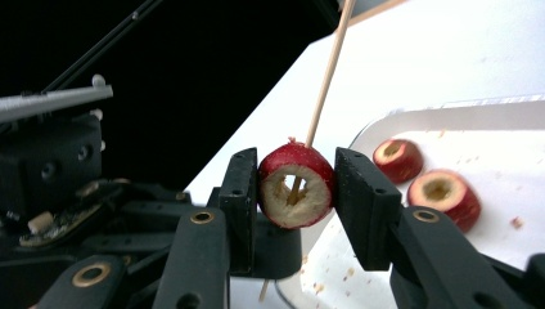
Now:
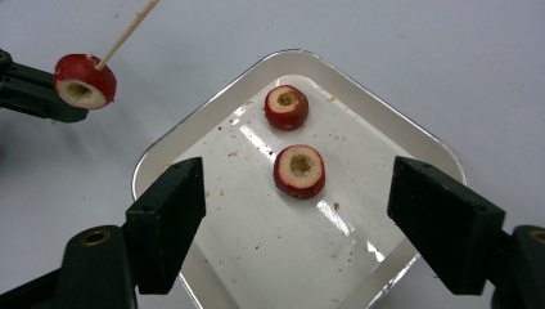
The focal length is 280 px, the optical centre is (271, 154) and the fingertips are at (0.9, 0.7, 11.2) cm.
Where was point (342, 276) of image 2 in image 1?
out of view
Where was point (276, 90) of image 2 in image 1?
[379, 148]
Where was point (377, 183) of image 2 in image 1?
out of view
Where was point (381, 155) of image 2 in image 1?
[538, 149]
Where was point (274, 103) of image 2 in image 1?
[382, 158]
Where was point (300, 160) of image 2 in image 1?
[435, 190]
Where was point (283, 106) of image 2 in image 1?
[391, 155]
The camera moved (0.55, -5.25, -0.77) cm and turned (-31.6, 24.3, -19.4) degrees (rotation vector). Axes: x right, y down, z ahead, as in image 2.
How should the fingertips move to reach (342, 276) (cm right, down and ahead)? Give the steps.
In image 1: out of view, so can't triangulate
Depth: about 14.4 cm
Right of the camera = (x - centre x) * depth / focal length = (342 - 271) * 14.4 / 280 = 3.7 cm
Down from the camera = (y - centre y) * depth / focal length = (276 - 154) * 14.4 / 280 = 6.3 cm
From the fingertips = (right, down, depth) - fingertips = (3.7, 6.3, 14.4) - (0.9, 0.7, 11.2) = (2.8, 5.6, 3.2) cm
Would closing now pinch that exact spot? no
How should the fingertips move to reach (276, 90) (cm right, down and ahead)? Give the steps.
In image 1: (379, 148)
Lens distortion: small
With the camera's turn undone = (379, 148) rotated by (31.6, -24.3, 19.4) degrees = (285, 3)
Parallax in y = 3 - 90 = -87 px
Pixels from centre = 3 - 154 = -151 px
Depth = (focal length * move down - pixels from centre * move ahead) / parallax = (280 * (-5.25) - (-151) * (-0.77)) / (-87) = (-1470 - 116.27) / (-87) = -1586.27 / (-87) = 18.2 cm
Right of the camera = (x - centre x) * depth / focal length = (276 - 271) * 18.2 / 280 = 0.3 cm
Down from the camera = (y - centre y) * depth / focal length = (90 - 154) * 18.2 / 280 = -4.2 cm
From the fingertips = (right, down, depth) - fingertips = (0.3, -4.2, 18.2) - (0.9, 0.7, 11.2) = (-0.6, -4.9, 7.0) cm
Would closing now pinch that exact spot? no
